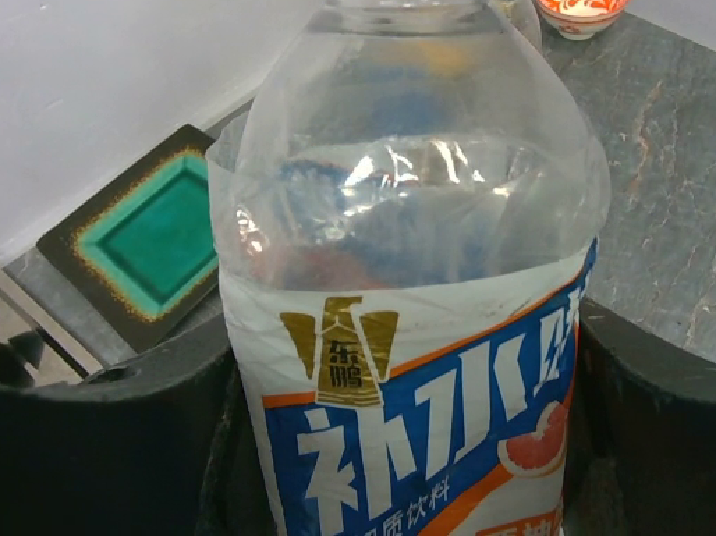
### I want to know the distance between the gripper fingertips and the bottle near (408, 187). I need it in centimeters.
8.2 cm

